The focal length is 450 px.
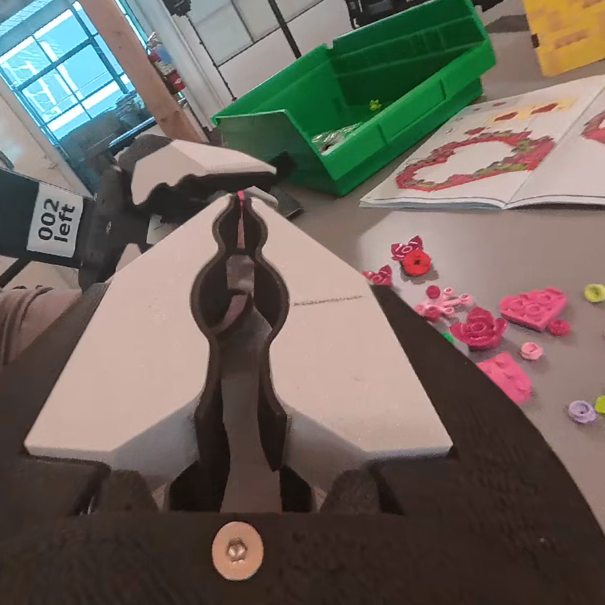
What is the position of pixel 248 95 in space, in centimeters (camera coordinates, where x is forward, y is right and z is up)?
(61.6, -8.0, 30.5)

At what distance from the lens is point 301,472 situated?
0.081m

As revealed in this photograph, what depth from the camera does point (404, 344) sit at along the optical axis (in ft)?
0.284

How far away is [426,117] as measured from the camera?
417mm

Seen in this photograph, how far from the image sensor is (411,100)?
0.403 m

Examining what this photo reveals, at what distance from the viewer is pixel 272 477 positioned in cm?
22.5

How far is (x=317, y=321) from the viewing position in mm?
89

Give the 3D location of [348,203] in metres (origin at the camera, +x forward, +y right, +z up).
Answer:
(0.416, 0.040, 0.095)

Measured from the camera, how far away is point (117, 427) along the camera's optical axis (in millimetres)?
67

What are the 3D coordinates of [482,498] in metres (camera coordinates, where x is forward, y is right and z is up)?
(0.067, 0.023, -0.025)

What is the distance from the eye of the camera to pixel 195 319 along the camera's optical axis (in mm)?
87

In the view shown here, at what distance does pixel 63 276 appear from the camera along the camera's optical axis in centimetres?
275.2
